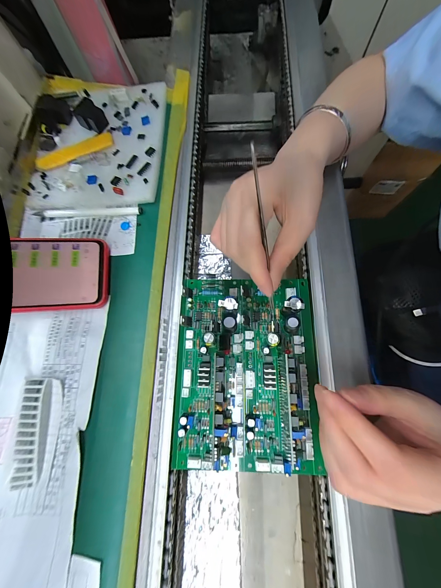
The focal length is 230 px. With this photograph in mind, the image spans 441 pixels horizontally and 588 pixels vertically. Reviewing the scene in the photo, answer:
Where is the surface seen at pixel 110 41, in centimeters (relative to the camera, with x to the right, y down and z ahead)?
(-16.8, -38.7, 35.5)

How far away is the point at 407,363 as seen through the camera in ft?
0.960

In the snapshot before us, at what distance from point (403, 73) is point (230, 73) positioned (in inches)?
17.61

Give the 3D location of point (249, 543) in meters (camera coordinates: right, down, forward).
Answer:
(0.034, 0.289, 0.269)

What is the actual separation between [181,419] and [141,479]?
0.181ft

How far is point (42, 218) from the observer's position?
278 mm

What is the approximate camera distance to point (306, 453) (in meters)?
0.200

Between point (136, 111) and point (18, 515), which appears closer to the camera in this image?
point (18, 515)

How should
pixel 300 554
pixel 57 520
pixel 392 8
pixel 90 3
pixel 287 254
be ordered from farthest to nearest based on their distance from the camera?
pixel 392 8
pixel 90 3
pixel 300 554
pixel 57 520
pixel 287 254

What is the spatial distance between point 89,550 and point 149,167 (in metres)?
0.364

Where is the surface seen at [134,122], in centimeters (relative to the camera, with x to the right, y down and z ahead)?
(-11.1, -22.0, 29.8)

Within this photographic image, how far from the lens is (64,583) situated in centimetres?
18.1

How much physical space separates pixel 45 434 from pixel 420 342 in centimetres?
41.4

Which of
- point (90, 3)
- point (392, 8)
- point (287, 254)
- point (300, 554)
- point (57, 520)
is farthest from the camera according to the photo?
point (392, 8)

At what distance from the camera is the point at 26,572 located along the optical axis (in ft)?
0.608

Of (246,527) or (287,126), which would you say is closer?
(246,527)

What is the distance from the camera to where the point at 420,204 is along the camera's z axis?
2.953 feet

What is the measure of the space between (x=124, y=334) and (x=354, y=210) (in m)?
1.088

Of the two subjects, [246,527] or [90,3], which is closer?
[246,527]

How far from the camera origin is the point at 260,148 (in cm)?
42.7

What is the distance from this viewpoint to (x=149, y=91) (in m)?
0.305

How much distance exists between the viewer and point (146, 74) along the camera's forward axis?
518 millimetres

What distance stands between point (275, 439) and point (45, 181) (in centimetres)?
37.9
